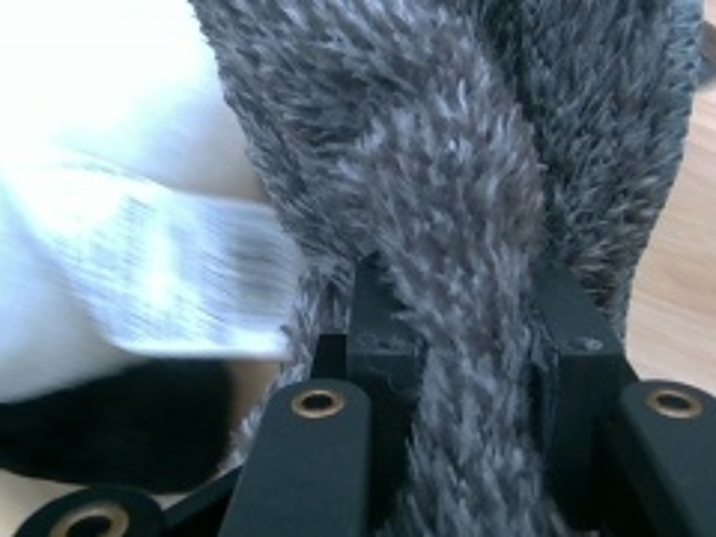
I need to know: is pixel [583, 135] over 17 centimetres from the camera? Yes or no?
no
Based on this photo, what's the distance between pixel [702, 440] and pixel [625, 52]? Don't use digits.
six centimetres
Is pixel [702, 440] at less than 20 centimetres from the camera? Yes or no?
yes
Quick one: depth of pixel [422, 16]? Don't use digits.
nine centimetres
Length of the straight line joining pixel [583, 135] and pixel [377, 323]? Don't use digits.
five centimetres
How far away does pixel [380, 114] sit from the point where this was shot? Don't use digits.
nine centimetres
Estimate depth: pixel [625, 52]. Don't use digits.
nine centimetres
